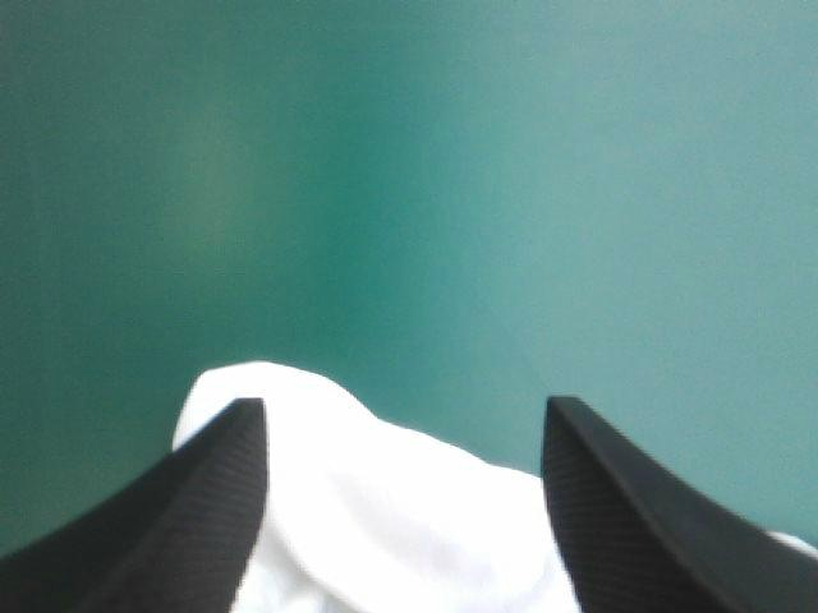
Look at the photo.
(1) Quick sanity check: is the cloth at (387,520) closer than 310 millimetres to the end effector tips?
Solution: Yes.
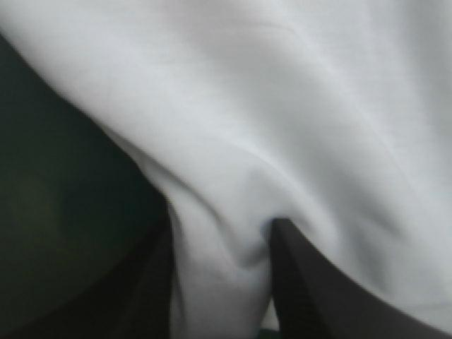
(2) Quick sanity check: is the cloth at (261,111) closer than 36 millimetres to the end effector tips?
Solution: No.
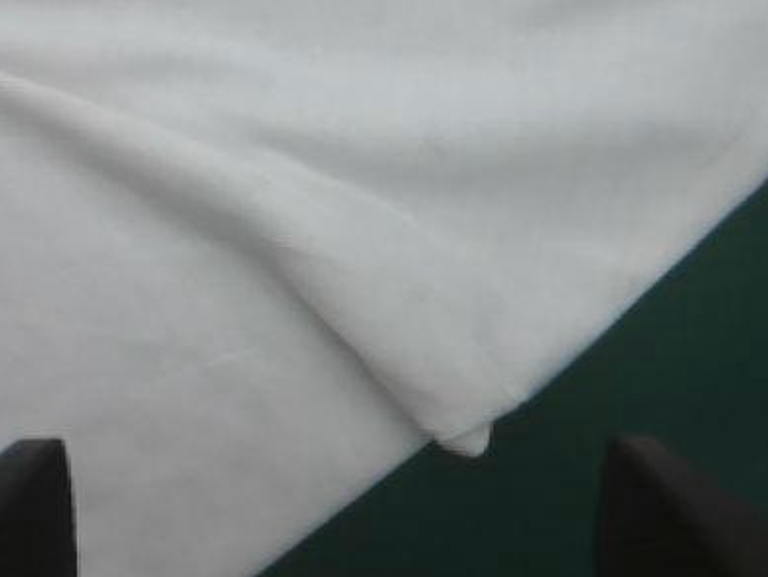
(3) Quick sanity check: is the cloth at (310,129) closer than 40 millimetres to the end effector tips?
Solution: No.
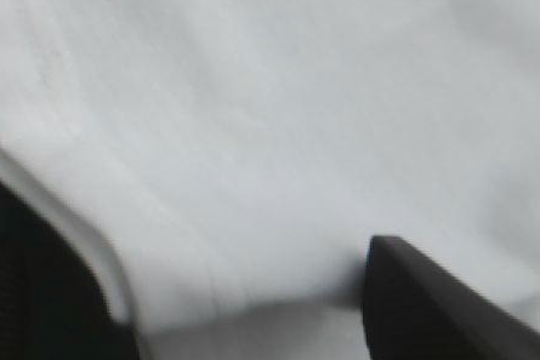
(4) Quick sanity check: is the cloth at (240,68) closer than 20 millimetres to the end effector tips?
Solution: No.
